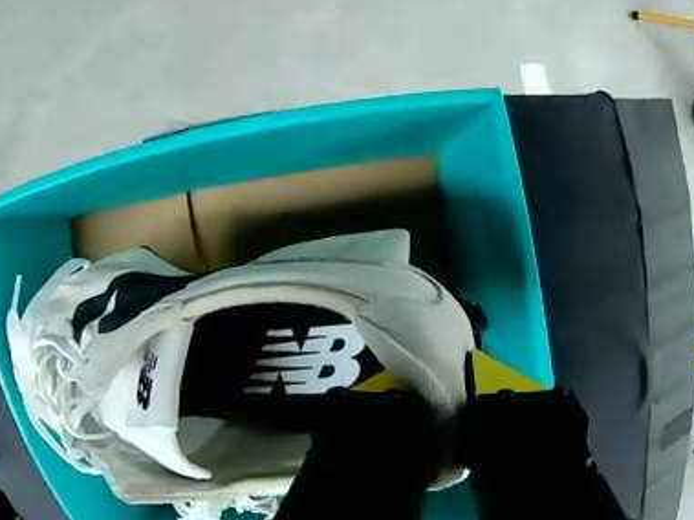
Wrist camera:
Give the depth of the spot at pixel column 605, row 315 relative to the camera.
Answer:
~32.5 cm
How far back from the spot at pixel column 477, row 224 is the spot at pixel column 370, row 66 along the optical axis?
Answer:
~80.1 cm
Work out how far the box near column 508, row 218 is from the camera's viewpoint.
Answer:
~18.3 cm
